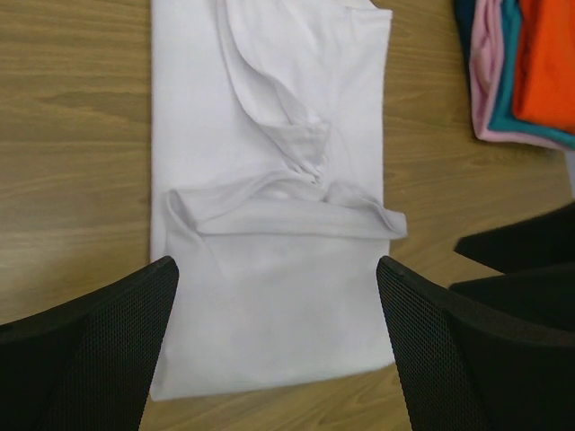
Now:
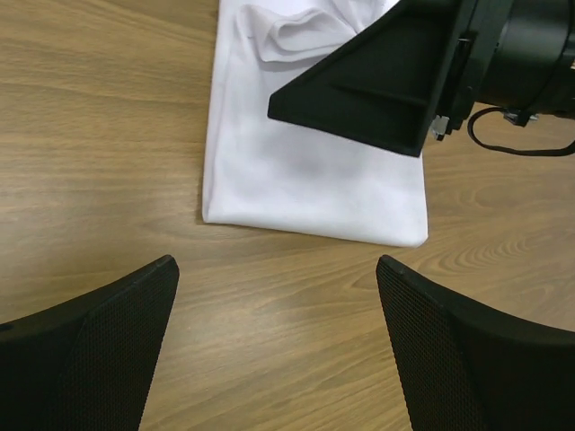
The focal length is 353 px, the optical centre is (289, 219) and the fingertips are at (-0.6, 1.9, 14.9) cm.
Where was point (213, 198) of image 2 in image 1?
[165, 380]
